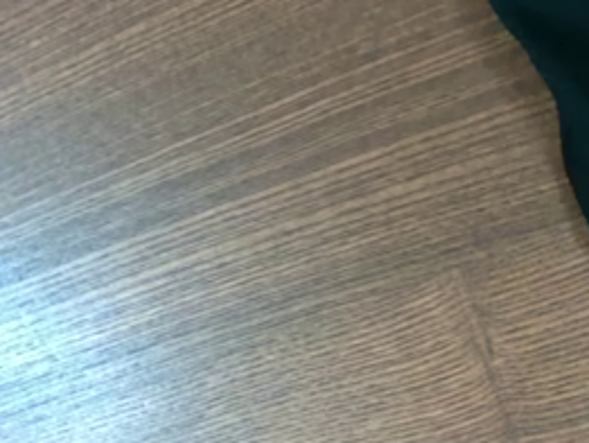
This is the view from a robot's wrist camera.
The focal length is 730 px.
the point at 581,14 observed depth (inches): 7.9
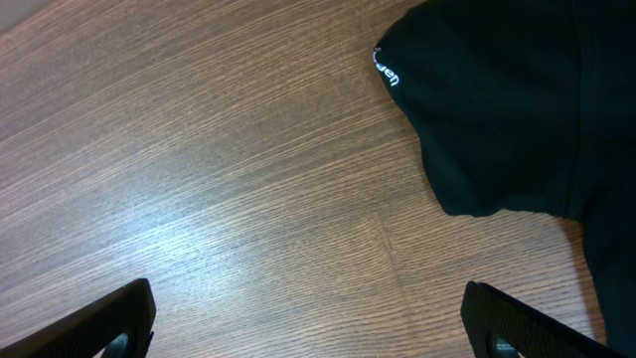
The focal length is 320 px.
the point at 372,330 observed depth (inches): 9.1
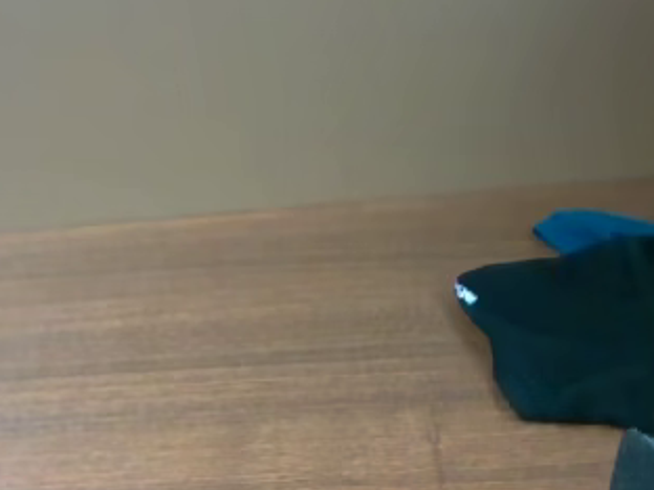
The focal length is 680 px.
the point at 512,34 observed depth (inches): 22.5
